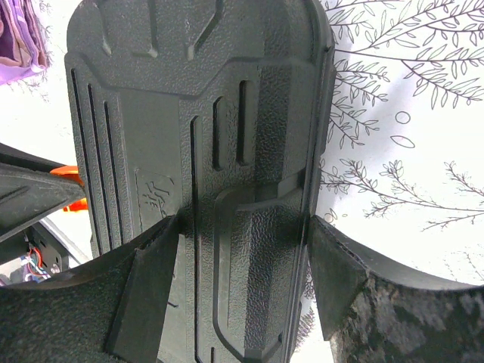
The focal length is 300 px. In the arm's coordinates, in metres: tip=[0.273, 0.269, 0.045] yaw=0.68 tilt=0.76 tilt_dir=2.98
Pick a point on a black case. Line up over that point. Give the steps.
Black case: pixel (200, 97)
Going straight down, the gripper lands at: (243, 221)
Offset right in the picture ≈ -0.004 m
Offset up in the picture ≈ 0.061 m
Picture right, in the arm's axes = (cos(yaw), sin(yaw)) = (cos(0.68), sin(0.68)) = (0.778, 0.629)
Picture up, in the arm's axes = (-sin(yaw), cos(yaw)) = (-0.629, 0.778)
Move = offset right · picture right + offset up · picture up = -0.004 · (0.778, 0.629) + 0.061 · (-0.629, 0.778) = (-0.041, 0.045) m
Target = tip + move = (0.273, 0.269) + (-0.041, 0.045) = (0.232, 0.314) m
Distance to move = √((-0.041)² + 0.045²) = 0.061 m
Lined up before the move (within 0.02 m)? 0.061 ≥ 0.02, so no
